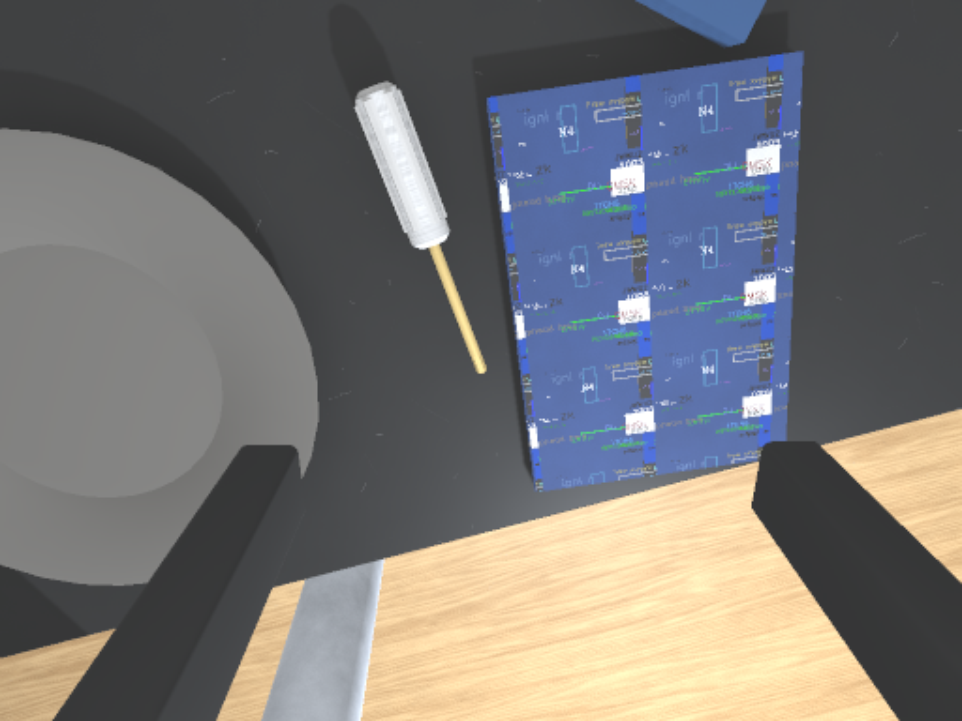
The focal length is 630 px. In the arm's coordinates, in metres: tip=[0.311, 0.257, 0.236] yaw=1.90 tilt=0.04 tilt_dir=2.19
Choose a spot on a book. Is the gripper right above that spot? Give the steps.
Book: at (651, 265)
Where the gripper would land: (478, 248)
Gap right in the picture ≈ 0.089 m
Gap up in the picture ≈ -0.008 m
Picture right, in the arm's axes = (cos(yaw), sin(yaw)) = (cos(1.90), sin(1.90)) = (-0.323, 0.946)
Picture up, in the arm's axes = (-sin(yaw), cos(yaw)) = (-0.946, -0.323)
Move = gap right · picture right + gap up · picture up = 0.089 · (-0.323, 0.946) + (-0.008) · (-0.946, -0.323) = (-0.021, 0.087) m
New position = tip + move = (0.311, 0.257) + (-0.021, 0.087) = (0.290, 0.344) m
Distance to move = √((-0.021)² + 0.087²) = 0.089 m
Lined up (within 0.02 m)? 0.089 ≥ 0.02, so no
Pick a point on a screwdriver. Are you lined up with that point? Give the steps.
Screwdriver: at (410, 186)
Where the gripper would land: (478, 248)
Gap right in the picture ≈ -0.034 m
Gap up in the picture ≈ 0.034 m
Picture right, in the arm's axes = (cos(yaw), sin(yaw)) = (cos(1.90), sin(1.90)) = (-0.323, 0.946)
Picture up, in the arm's axes = (-sin(yaw), cos(yaw)) = (-0.946, -0.323)
Move = gap right · picture right + gap up · picture up = -0.034 · (-0.323, 0.946) + 0.034 · (-0.946, -0.323) = (-0.021, -0.043) m
New position = tip + move = (0.311, 0.257) + (-0.021, -0.043) = (0.290, 0.214) m
Distance to move = √((-0.021)² + (-0.043)²) = 0.048 m
Lined up (within 0.02 m)? 0.048 ≥ 0.02, so no
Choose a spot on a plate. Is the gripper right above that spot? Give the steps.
Plate: at (128, 359)
Where the gripper would land: (478, 248)
Gap right in the picture ≈ -0.190 m
Gap up in the picture ≈ -0.056 m
Picture right, in the arm's axes = (cos(yaw), sin(yaw)) = (cos(1.90), sin(1.90)) = (-0.323, 0.946)
Picture up, in the arm's axes = (-sin(yaw), cos(yaw)) = (-0.946, -0.323)
Move = gap right · picture right + gap up · picture up = -0.190 · (-0.323, 0.946) + (-0.056) · (-0.946, -0.323) = (0.114, -0.162) m
New position = tip + move = (0.311, 0.257) + (0.114, -0.162) = (0.425, 0.095) m
Distance to move = √(0.114² + (-0.162)²) = 0.198 m
Lined up (within 0.02 m)? 0.198 ≥ 0.02, so no
